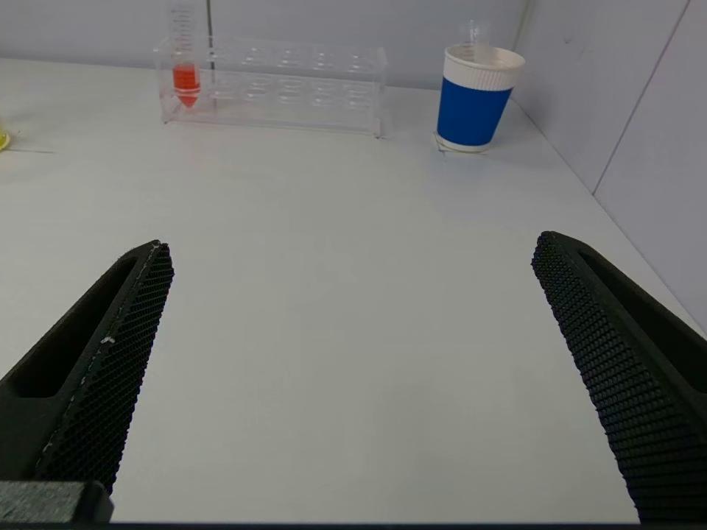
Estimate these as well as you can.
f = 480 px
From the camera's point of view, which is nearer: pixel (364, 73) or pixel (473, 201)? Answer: Pixel (473, 201) is closest.
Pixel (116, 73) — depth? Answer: I'd estimate 24 in.
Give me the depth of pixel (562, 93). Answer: Its depth is about 21 in.
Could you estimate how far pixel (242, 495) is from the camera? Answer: Roughly 8 in from the viewpoint.
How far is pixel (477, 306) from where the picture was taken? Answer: Around 13 in.
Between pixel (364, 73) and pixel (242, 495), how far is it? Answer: ~23 in
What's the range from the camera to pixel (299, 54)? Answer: 26 in or so.
